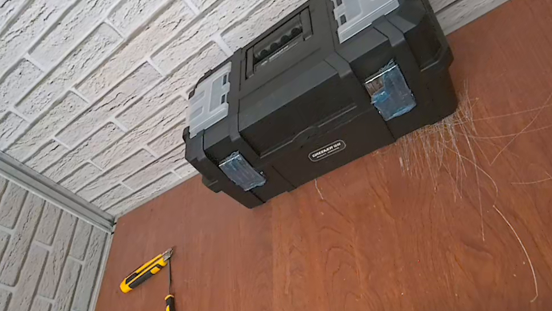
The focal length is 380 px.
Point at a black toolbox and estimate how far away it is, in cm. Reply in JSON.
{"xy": [339, 80], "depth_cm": 49.9}
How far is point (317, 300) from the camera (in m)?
0.555
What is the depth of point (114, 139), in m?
0.845
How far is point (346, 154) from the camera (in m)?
0.608
